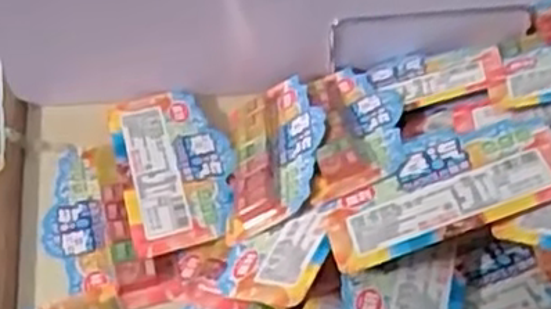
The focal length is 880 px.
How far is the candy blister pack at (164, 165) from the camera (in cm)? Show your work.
Edges: (159, 94), (193, 247)
True span: about 11.0 cm
Span in pixels = sqrt((193 - 159)^2 + (247 - 94)^2) = 157 px
Depth = focal length * true span / span in pixels = 880 * 11.0 / 157 = 61.7 cm
